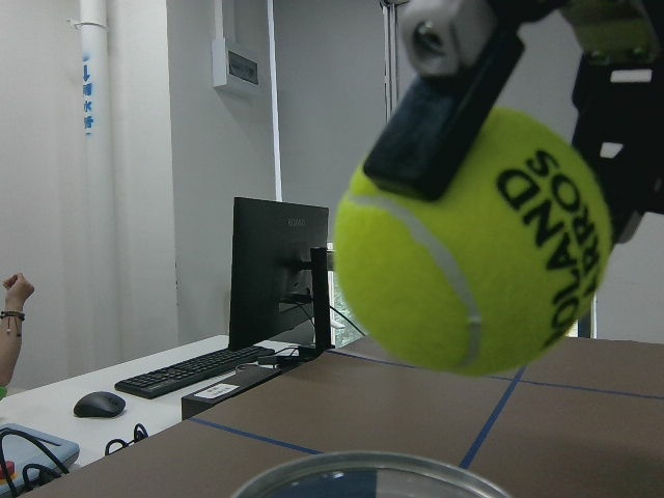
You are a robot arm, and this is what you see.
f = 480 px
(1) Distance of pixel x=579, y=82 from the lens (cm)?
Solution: Around 18.0 centimeters.
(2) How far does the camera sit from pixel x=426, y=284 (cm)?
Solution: Around 12.5 centimeters.
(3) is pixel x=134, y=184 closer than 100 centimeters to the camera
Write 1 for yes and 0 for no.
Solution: 0
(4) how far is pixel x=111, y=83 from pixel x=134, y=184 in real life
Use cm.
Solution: Around 51.3 centimeters.
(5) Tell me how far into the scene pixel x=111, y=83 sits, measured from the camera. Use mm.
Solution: Around 2363 millimeters.
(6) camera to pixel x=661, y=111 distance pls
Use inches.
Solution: Around 6.7 inches.
